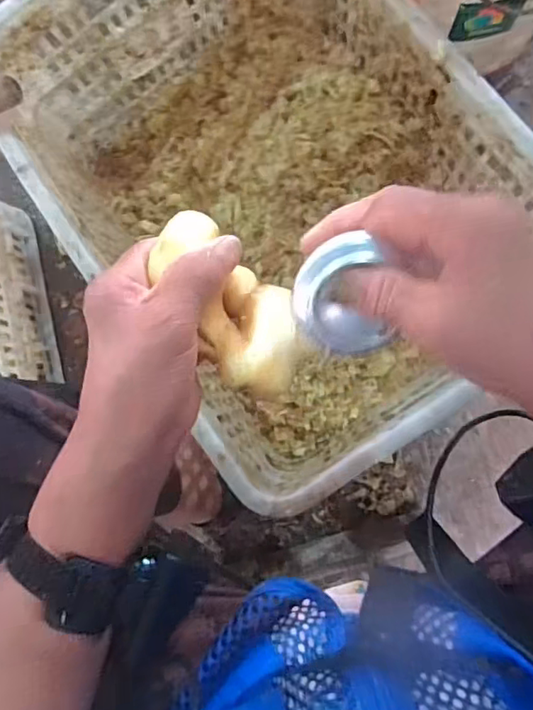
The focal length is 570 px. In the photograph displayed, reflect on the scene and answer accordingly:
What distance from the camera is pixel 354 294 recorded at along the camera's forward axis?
27.2cm

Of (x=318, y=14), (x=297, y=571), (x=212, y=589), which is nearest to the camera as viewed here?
(x=212, y=589)

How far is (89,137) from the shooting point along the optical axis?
0.725m

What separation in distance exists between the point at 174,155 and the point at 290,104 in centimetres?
16.6

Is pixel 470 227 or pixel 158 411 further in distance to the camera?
pixel 158 411

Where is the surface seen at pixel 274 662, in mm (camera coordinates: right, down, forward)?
(4, 192, 367)

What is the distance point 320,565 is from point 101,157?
602 mm

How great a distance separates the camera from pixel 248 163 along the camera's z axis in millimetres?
645

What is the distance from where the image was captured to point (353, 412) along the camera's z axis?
2.154ft

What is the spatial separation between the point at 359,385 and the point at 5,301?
1.445 ft

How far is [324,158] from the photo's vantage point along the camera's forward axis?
2.051 ft

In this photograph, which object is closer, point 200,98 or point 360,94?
point 360,94

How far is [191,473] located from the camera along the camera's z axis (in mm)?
624

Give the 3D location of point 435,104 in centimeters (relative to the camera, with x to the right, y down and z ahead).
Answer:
(15.4, -23.1, 51.6)

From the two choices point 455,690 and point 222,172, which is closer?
point 455,690

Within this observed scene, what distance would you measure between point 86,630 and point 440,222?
0.269m

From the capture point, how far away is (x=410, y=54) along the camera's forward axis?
19.28 inches

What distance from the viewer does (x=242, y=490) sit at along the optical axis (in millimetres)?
456

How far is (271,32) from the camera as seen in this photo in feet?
2.138

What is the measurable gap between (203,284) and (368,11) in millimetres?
364

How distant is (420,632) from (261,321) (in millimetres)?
228

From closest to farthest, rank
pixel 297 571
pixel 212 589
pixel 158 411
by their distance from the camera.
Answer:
1. pixel 158 411
2. pixel 212 589
3. pixel 297 571

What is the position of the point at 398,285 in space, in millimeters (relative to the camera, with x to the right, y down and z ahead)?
(60, -32, 263)
